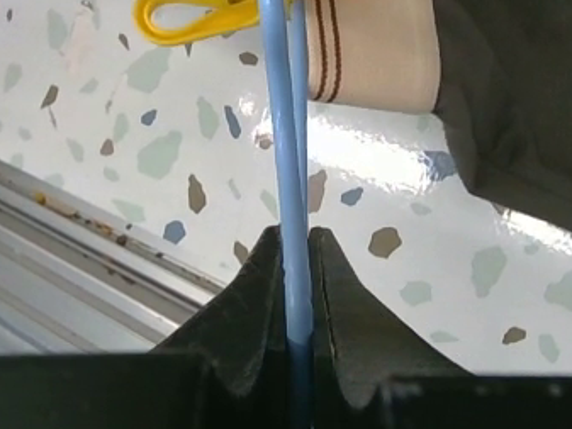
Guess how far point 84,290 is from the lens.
~0.390 metres
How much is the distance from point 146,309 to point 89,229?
~0.058 metres
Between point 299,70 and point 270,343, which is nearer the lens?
Point 270,343
